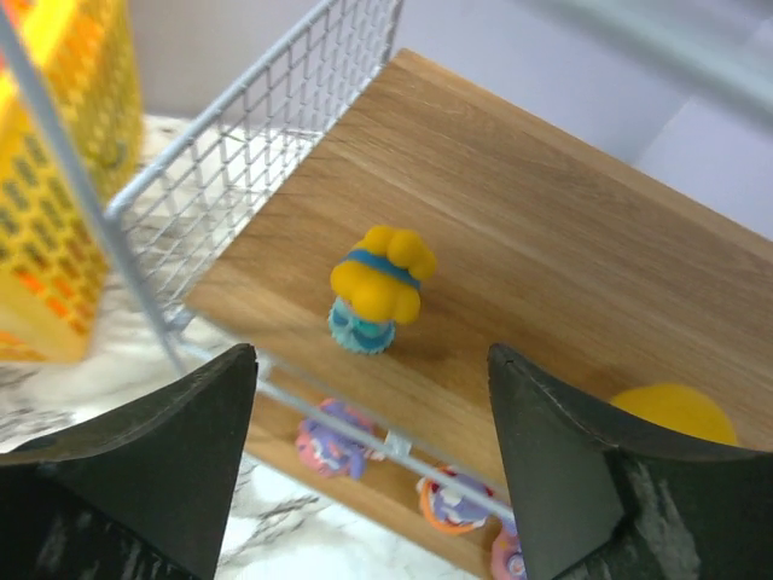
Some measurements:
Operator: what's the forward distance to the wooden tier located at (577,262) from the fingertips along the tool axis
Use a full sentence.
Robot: The forward offset of the wooden tier located at (577,262) from the gripper's fingertips along the tool axis is 7.1 cm.
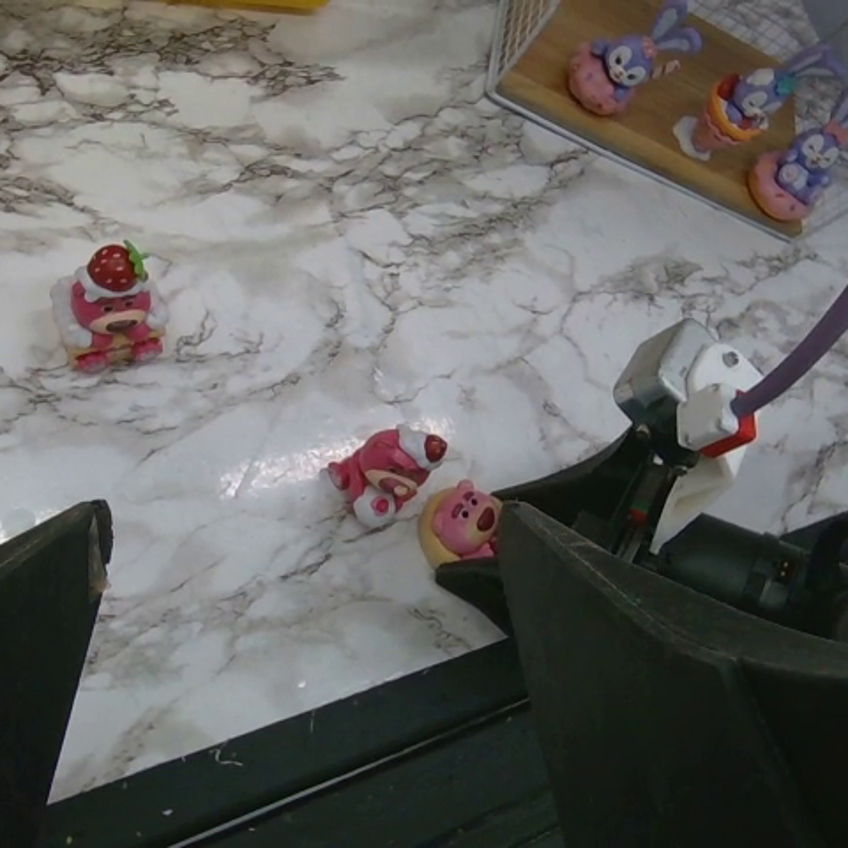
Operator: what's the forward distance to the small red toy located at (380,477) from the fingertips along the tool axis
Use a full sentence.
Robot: The forward offset of the small red toy located at (380,477) from the gripper's fingertips along the tool axis is 12.4 cm.
